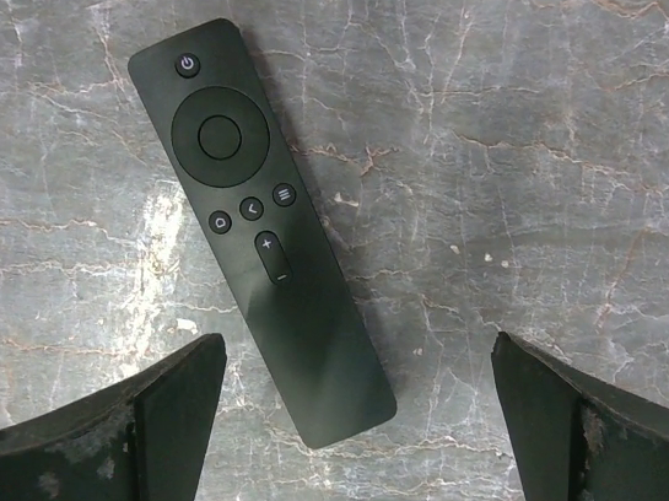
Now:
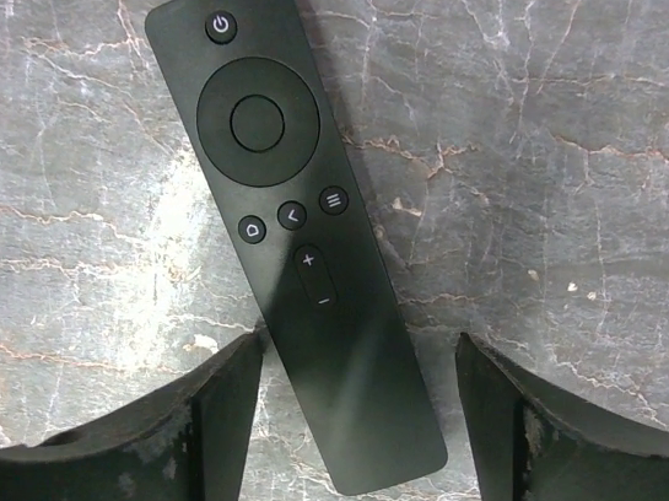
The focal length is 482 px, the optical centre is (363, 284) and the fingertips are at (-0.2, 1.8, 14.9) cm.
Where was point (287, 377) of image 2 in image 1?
[258, 350]
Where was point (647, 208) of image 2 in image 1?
[540, 189]
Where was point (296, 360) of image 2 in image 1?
[262, 331]
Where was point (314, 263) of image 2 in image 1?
[272, 246]
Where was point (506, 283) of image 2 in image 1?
[433, 257]
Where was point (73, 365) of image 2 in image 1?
[72, 353]
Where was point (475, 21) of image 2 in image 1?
[387, 51]
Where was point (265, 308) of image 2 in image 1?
[234, 289]
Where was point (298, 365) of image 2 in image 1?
[265, 335]
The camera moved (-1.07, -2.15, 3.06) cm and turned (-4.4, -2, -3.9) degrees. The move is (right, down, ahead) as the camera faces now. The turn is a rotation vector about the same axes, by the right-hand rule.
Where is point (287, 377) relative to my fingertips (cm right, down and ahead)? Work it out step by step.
Match in image 1: (258, 350)
Lens distortion: small
Corrected for the turn = (258, 350) rotated by (4.4, 2, 3.9) degrees = (273, 306)
Disparity in y = 306 - 377 = -71 px
Pixels from centre = 306 - 284 = 22 px
Depth = (focal length * move down - pixels from centre * move ahead) / disparity = (482 * (-2.15) - 22 * 3.06) / (-71) = (-1036.3 - 67.32) / (-71) = -1103.62 / (-71) = 15.5 cm
Right of the camera = (x - centre x) * depth / focal length = (287 - 363) * 15.5 / 482 = -2.4 cm
Down from the camera = (y - centre y) * depth / focal length = (377 - 284) * 15.5 / 482 = 3.0 cm
From the fingertips = (right, down, depth) - fingertips = (-2.4, 3.0, 15.5) - (-0.2, 1.8, 14.9) = (-2.2, 1.2, 0.6) cm
Between the fingers? maybe
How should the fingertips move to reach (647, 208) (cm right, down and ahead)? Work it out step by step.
Match in image 1: (540, 189)
Lens distortion: small
Corrected for the turn = (540, 189) rotated by (4.4, 2, 3.9) degrees = (570, 162)
Disparity in x = 570 - 647 = -77 px
Pixels from centre = 570 - 363 = 207 px
Depth = (focal length * move right - pixels from centre * move ahead) / disparity = (482 * (-1.07) - 207 * 3.06) / (-77) = (-515.74 - 633.42) / (-77) = -1149.16 / (-77) = 14.9 cm
Right of the camera = (x - centre x) * depth / focal length = (647 - 363) * 14.9 / 482 = 8.8 cm
Down from the camera = (y - centre y) * depth / focal length = (208 - 284) * 14.9 / 482 = -2.3 cm
From the fingertips = (right, down, depth) - fingertips = (8.8, -2.3, 14.9) - (-0.2, 1.8, 14.9) = (9.0, -4.1, 0.0) cm
Between the fingers? no
